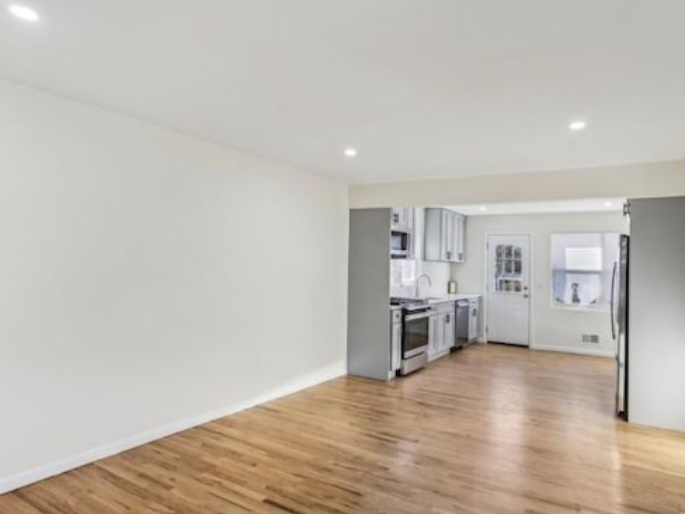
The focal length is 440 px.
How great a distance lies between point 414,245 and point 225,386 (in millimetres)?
3736

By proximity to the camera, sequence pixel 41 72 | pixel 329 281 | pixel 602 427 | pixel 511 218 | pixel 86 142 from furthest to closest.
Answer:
1. pixel 511 218
2. pixel 329 281
3. pixel 602 427
4. pixel 86 142
5. pixel 41 72

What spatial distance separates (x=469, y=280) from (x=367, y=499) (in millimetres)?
6413

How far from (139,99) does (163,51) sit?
828 millimetres

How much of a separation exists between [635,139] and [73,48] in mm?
3816

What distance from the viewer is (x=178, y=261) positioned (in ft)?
12.4

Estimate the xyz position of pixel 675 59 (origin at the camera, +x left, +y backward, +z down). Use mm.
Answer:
(-1632, -2079, -964)

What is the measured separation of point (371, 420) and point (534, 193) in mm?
2846

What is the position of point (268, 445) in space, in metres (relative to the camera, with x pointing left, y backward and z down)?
(0.57, -3.47, 1.48)

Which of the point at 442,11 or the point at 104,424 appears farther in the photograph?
the point at 104,424

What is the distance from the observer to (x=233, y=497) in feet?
8.86

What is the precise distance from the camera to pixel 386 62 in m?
2.29

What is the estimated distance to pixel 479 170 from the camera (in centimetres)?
468

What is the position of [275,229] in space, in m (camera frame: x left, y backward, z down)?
(0.69, -4.71, -0.28)

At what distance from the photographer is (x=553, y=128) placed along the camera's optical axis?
3195 millimetres

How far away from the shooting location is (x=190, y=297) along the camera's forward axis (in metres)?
3.86

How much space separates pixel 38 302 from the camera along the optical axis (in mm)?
2936

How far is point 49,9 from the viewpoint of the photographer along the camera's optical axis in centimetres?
199

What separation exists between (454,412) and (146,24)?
3938 millimetres

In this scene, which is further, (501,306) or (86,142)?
(501,306)

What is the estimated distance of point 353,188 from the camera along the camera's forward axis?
583cm

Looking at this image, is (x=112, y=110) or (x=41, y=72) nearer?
(x=41, y=72)

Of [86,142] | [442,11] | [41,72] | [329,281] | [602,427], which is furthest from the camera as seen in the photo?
[329,281]
